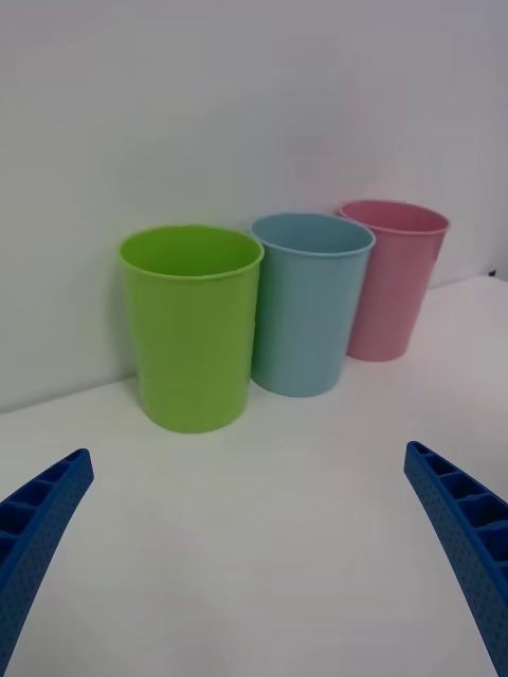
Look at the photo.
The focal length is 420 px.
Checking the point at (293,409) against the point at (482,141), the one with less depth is the point at (293,409).
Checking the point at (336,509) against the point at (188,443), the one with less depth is the point at (336,509).
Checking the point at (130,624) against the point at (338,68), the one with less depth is the point at (130,624).
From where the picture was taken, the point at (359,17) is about 54 cm away.
